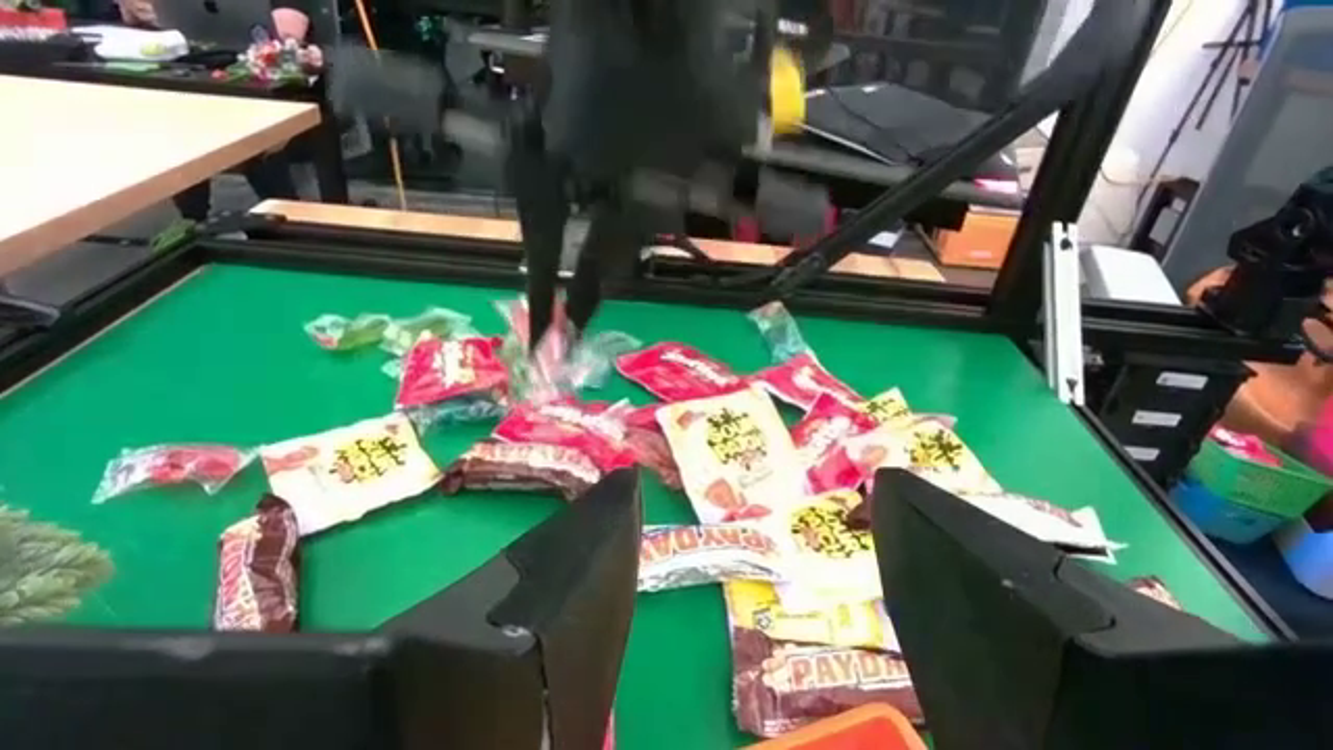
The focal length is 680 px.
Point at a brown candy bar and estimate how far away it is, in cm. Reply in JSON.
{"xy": [261, 540], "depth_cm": 30.9}
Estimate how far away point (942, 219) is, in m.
0.854
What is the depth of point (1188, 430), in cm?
66.2
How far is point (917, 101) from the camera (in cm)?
111.2
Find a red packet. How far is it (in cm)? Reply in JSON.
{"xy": [450, 367], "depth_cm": 44.1}
